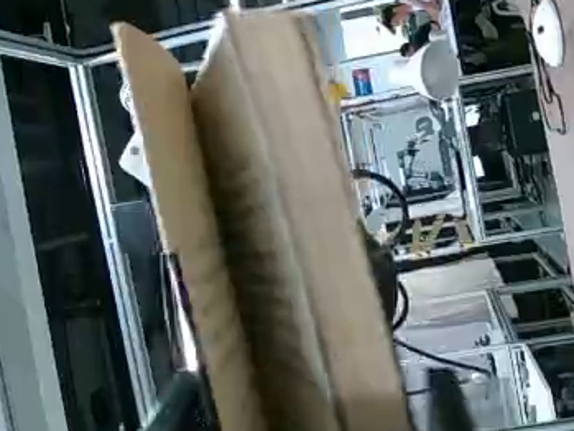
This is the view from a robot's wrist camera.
The z-distance from the camera to the book @ (290, 313) is one hundred forty millimetres.
The direct distance between the spot at (231, 185) and the book @ (290, 313) works out to thirty-three millimetres.
Taking depth into account, the spot at (249, 194) and the spot at (568, 206) are one thousand three hundred ninety-nine millimetres apart.
The spot at (324, 206) appears at a camera distance of one hundred thirty-five millimetres.
The distance of the spot at (318, 277) from the spot at (324, 206) is about fifteen millimetres.
The spot at (249, 194) lies at roughly one hundred forty-four millimetres from the camera.
The scene depth at the spot at (193, 374) is one hundred forty-seven millimetres.
The range from the camera to the spot at (314, 288) is one hundred thirty-five millimetres.
